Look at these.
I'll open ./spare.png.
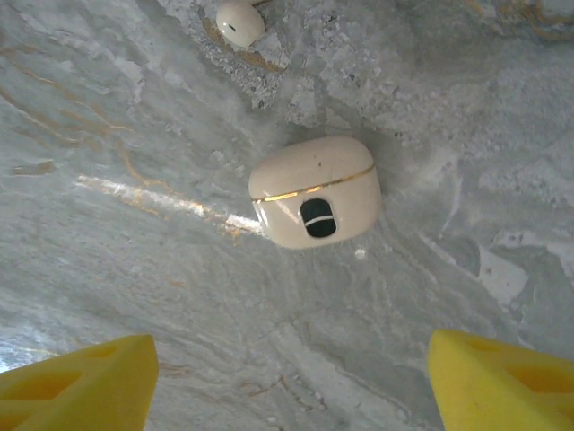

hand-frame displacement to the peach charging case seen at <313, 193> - 9mm to the right / 20mm up / 60mm forward.
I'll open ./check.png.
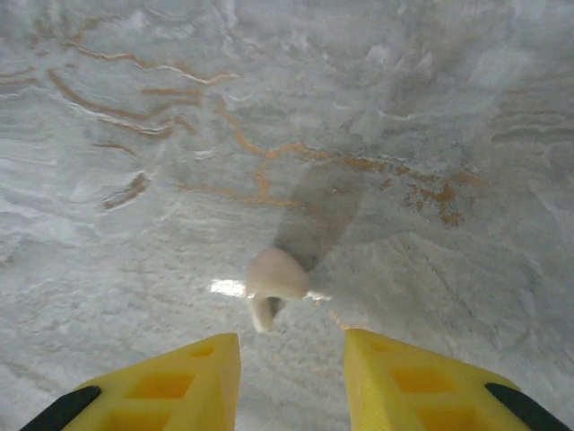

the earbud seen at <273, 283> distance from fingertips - 21mm.
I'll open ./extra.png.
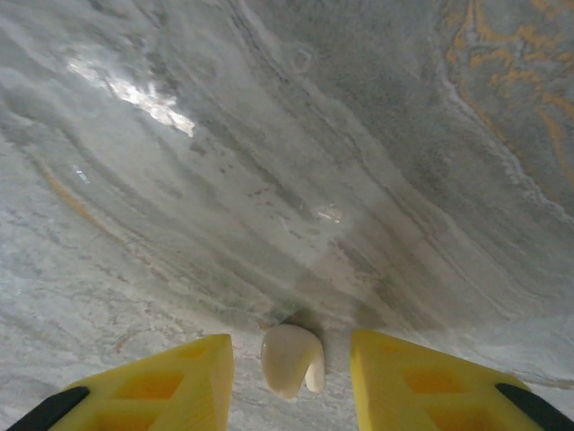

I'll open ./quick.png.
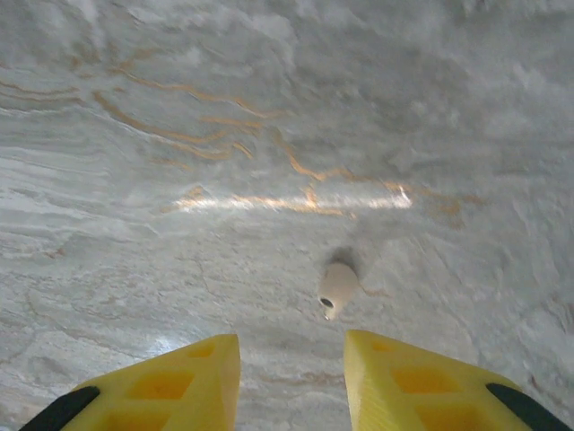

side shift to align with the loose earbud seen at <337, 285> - 19mm to the right.
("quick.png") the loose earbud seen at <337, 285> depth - 146mm.
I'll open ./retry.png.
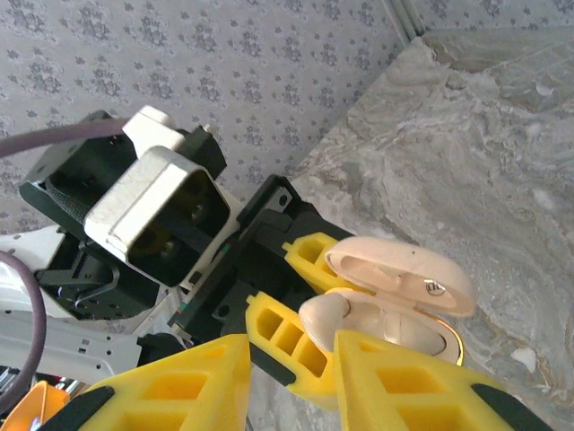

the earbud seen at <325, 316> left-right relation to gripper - Right.
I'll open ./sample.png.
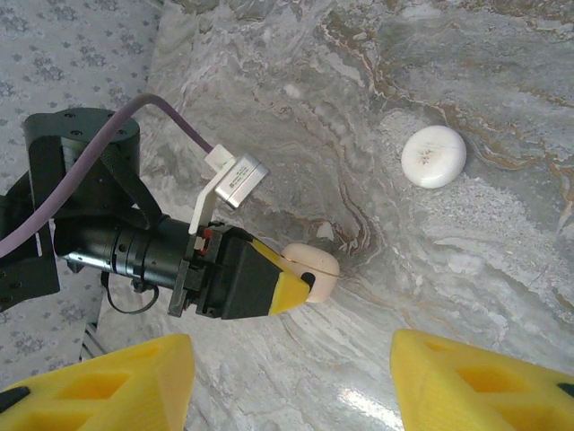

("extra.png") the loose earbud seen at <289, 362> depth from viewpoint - 93mm.
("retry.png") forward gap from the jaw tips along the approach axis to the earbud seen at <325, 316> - 20mm.
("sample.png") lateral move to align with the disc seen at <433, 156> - 110mm to the right.
